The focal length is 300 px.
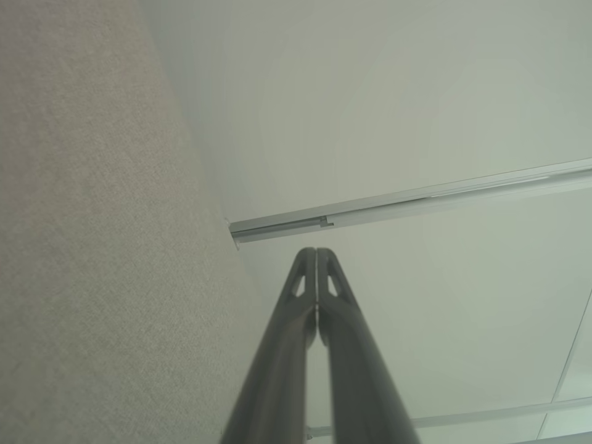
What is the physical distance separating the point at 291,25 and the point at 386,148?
29.3cm

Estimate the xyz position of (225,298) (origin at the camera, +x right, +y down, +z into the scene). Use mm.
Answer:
(-85, 92, 376)

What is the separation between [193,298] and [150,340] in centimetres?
7.3

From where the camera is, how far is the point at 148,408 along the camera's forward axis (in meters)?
0.218

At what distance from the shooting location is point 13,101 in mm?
163

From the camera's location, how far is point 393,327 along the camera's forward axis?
2.980ft

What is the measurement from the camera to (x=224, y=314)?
366mm

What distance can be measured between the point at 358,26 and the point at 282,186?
0.346 meters

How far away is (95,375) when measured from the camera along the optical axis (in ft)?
0.602

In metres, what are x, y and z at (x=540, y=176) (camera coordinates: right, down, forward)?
(0.537, -0.099, 0.622)

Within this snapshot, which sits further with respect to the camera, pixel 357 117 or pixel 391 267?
pixel 391 267

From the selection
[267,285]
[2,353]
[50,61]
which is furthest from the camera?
[267,285]

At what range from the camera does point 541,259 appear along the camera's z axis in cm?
73.6

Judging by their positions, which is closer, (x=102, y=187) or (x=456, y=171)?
(x=102, y=187)

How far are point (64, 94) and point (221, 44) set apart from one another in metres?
0.421

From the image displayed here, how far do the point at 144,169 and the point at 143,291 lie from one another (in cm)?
10.3

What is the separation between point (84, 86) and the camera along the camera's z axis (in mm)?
216

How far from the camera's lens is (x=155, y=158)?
0.287m

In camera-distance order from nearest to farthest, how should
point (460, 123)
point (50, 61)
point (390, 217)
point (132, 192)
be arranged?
point (50, 61) < point (132, 192) < point (460, 123) < point (390, 217)

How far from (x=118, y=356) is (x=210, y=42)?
533 millimetres

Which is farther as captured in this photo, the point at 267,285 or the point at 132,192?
the point at 267,285

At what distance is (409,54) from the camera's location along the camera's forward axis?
1.724 ft

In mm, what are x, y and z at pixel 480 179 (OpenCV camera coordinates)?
(402, -94, 635)
